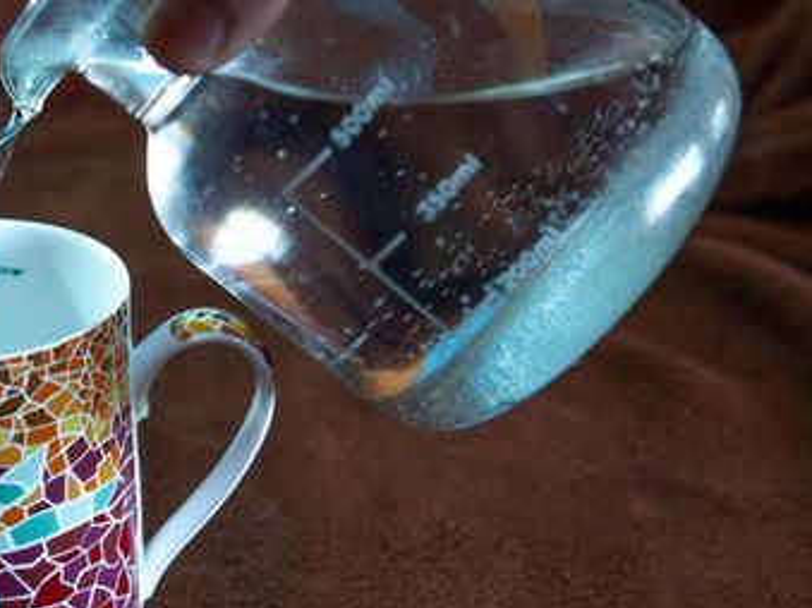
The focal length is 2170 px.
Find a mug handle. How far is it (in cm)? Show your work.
Position in the image: (238, 446)
Opposite edges: (147, 599), (219, 309)
Span in pixels = sqrt((219 - 147)^2 + (599 - 309)^2) = 299 px
Physical span: about 7.0 cm
Depth = focal length * physical span / span in pixels = 2170 * 7.0 / 299 = 50.8 cm
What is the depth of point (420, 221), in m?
0.466
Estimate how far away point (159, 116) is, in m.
0.473
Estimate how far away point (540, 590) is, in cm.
55.2
